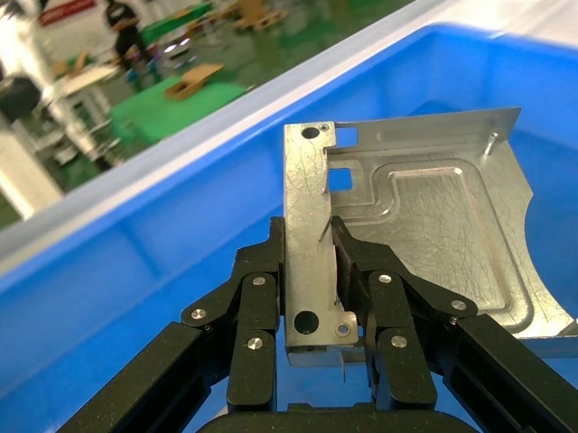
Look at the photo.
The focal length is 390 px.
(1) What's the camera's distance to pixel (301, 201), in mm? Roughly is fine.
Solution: Roughly 172 millimetres
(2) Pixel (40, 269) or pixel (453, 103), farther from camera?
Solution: Pixel (453, 103)
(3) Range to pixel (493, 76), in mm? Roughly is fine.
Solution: Roughly 355 millimetres
